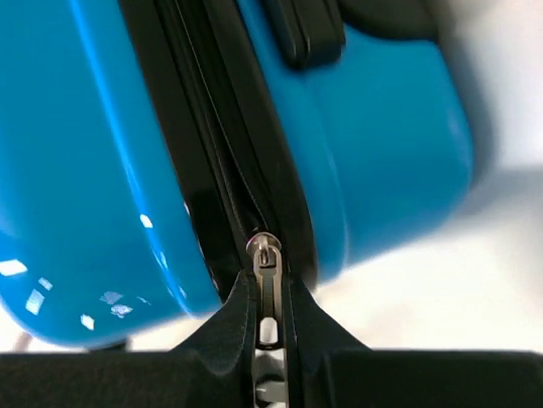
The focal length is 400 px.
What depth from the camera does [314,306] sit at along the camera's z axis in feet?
0.340

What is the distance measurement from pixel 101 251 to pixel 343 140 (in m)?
0.093

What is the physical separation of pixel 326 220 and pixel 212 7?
81 mm

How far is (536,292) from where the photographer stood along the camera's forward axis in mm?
183

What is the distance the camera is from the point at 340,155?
0.477 feet

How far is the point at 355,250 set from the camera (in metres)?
0.157

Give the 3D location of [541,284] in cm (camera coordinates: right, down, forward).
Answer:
(12.6, 3.7, 17.9)

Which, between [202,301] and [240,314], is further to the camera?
[202,301]

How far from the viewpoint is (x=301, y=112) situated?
142mm

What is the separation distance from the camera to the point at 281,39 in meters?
0.138

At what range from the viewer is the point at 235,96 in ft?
0.432

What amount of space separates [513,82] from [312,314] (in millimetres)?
135

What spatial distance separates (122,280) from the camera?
0.452 feet

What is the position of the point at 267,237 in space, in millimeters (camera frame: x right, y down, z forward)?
(-1, 11, 131)

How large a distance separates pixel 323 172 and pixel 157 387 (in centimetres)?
11.7

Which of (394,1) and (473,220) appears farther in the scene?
(473,220)

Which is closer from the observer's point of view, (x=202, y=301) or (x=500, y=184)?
(x=202, y=301)
